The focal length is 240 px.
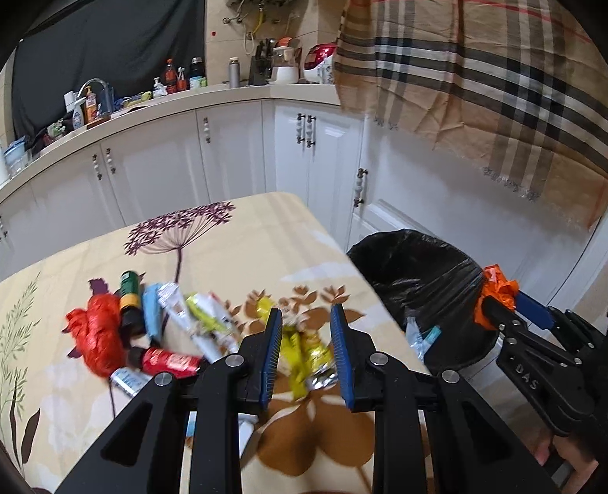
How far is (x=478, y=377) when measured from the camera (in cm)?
40.5

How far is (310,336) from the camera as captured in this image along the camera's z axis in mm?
178

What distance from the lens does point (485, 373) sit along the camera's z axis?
0.39 metres

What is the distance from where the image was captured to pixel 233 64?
3.501ft

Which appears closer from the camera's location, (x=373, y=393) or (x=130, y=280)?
(x=373, y=393)

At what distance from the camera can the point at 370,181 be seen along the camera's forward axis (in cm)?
62.1

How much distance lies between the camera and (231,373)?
6.9cm

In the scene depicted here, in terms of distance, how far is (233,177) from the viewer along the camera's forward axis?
3.531 feet

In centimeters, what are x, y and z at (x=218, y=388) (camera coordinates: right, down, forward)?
(-2.7, 4.4, 6.1)

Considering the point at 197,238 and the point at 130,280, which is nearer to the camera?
the point at 130,280

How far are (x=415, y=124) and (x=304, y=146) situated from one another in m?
0.55

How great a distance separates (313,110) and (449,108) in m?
0.53

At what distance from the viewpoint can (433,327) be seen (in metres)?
0.37

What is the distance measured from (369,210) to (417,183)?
0.19 m

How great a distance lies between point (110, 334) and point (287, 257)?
7.46 inches

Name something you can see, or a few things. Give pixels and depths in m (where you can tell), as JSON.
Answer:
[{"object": "bin", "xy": [419, 274], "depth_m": 0.435}, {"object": "cluttered counter", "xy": [120, 107]}, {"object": "red packet", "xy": [168, 361], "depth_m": 0.133}, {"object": "plaid cloth", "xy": [497, 91]}, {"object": "floral table", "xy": [232, 243], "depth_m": 0.271}, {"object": "dark bottle", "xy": [129, 306], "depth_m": 0.171}]

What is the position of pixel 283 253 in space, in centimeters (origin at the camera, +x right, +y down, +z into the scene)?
(-2.2, 0.7, 25.7)

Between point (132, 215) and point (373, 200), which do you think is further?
point (132, 215)
